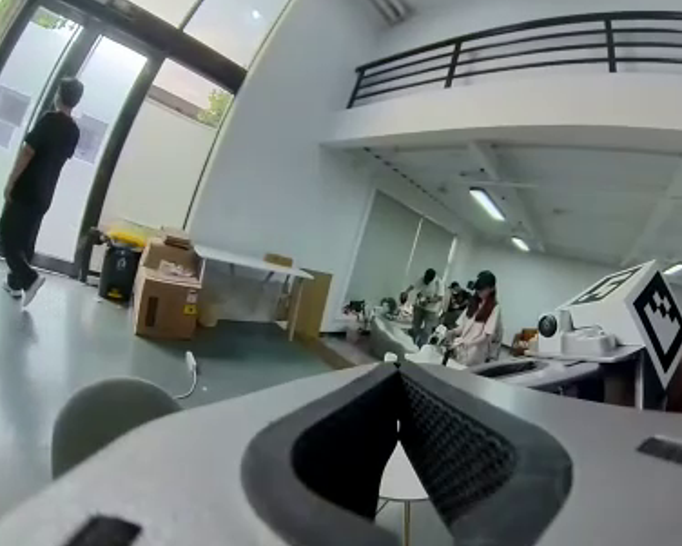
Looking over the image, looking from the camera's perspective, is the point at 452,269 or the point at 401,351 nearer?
the point at 401,351

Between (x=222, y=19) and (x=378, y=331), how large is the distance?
4.705 meters

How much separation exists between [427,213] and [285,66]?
12.089 ft

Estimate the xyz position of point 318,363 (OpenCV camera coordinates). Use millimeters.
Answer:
(-247, 941, 2861)

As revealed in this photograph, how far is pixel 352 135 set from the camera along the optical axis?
9.608 feet

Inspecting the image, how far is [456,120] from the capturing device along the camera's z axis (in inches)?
76.99

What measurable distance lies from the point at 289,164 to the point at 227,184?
31.50 inches

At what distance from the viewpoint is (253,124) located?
2842 mm

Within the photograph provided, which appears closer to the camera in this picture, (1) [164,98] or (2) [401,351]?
(1) [164,98]

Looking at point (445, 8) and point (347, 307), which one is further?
point (347, 307)

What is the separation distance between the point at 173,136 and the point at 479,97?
10.229 feet

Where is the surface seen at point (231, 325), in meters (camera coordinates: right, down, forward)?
(-1.189, 0.580, 2.977)

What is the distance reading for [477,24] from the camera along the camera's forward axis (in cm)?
204.4

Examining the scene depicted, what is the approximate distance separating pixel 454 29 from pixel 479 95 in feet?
4.757

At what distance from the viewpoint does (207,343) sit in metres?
2.384

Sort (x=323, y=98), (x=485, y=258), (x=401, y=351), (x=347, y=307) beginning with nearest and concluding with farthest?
1. (x=323, y=98)
2. (x=401, y=351)
3. (x=347, y=307)
4. (x=485, y=258)

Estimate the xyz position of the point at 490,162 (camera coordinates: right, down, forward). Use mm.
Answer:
(1523, -1125, 2379)

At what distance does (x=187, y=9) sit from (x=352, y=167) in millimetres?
2946

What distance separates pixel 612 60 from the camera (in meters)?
1.043

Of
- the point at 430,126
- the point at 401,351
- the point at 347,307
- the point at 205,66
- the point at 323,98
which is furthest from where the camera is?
the point at 347,307

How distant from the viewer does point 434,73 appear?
238.8 cm

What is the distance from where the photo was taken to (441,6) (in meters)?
2.464

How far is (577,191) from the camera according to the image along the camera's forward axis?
2.393 metres
